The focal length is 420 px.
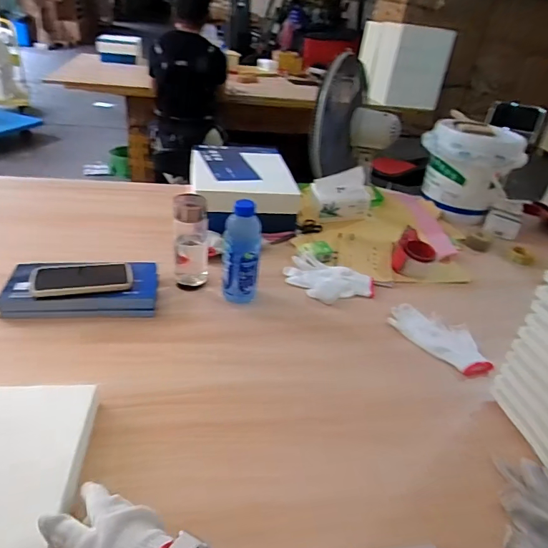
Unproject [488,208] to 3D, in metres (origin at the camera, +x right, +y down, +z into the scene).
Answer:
(0.664, -0.202, 1.305)

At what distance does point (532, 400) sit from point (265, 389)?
39.0 centimetres

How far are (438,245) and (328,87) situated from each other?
57.6cm

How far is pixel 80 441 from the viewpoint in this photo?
52.1cm

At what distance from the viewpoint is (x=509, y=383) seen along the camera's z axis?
25.89 inches

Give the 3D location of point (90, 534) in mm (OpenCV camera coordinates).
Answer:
(-172, 244, 397)

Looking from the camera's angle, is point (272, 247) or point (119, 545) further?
point (272, 247)

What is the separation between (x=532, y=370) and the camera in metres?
0.614

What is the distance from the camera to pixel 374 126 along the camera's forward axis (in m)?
1.414

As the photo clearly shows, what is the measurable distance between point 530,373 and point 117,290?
0.688m

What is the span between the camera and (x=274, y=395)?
23.06 inches

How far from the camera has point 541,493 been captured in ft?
1.829

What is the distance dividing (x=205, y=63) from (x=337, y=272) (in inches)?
64.13

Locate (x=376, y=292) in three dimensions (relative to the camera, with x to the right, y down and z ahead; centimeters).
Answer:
(23.0, 4.3, 94.7)

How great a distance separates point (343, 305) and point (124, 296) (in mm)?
428

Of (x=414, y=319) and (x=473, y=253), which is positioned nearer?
(x=414, y=319)

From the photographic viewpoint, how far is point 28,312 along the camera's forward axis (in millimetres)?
729

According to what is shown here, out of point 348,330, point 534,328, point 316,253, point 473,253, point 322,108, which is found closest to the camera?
point 534,328

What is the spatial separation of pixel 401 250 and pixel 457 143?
0.479 m

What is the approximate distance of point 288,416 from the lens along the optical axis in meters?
0.564

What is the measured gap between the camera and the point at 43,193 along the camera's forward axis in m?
1.117

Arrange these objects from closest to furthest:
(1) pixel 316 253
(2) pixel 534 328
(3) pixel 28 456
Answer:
(3) pixel 28 456 < (2) pixel 534 328 < (1) pixel 316 253

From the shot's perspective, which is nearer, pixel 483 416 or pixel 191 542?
pixel 191 542
